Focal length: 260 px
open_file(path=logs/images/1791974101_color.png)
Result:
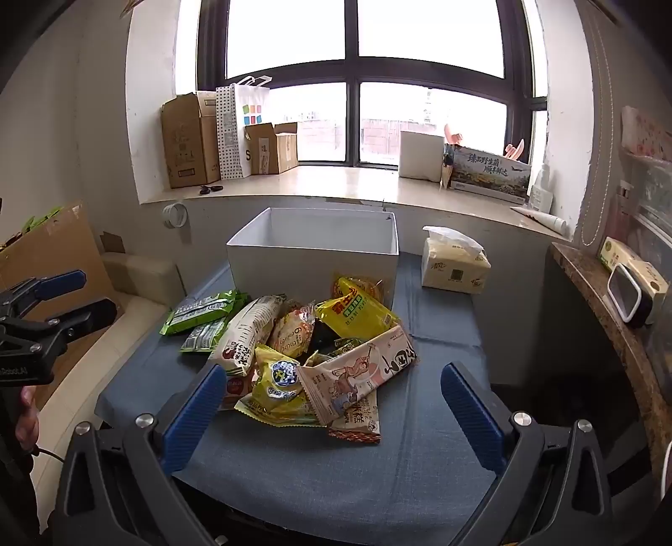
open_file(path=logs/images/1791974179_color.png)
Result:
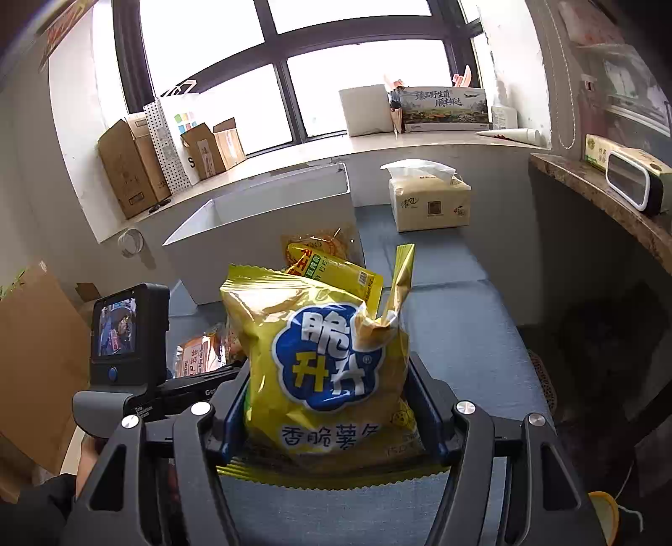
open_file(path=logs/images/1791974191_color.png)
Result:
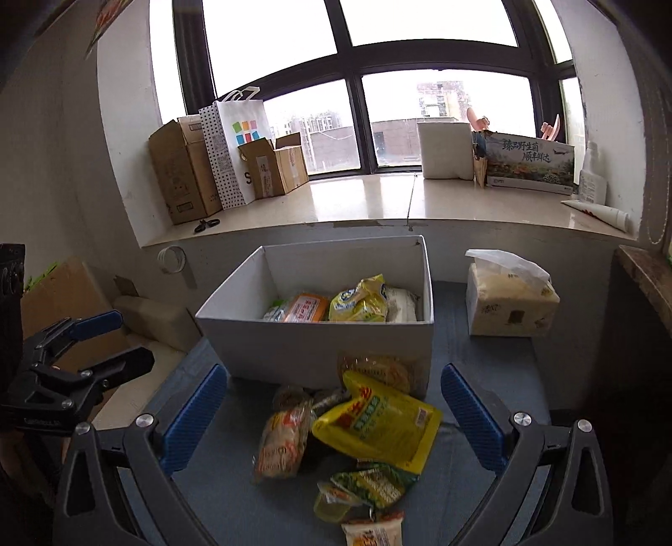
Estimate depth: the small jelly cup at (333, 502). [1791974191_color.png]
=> 0.165 m.
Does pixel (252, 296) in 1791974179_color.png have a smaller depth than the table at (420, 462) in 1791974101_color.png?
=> Yes.
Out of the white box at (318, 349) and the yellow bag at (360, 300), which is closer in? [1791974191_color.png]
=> The white box.
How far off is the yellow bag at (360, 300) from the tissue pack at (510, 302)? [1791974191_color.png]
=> 0.210 m.
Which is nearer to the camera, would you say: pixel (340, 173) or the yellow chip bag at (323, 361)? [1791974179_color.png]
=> The yellow chip bag at (323, 361).
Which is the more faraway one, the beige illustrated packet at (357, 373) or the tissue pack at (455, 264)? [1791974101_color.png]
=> The tissue pack.
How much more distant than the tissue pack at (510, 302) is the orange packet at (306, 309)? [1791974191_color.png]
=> 0.132 m.
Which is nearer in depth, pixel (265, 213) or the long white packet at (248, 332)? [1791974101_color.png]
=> The long white packet at (248, 332).
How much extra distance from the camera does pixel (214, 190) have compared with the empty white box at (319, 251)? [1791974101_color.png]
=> 0.358 m.
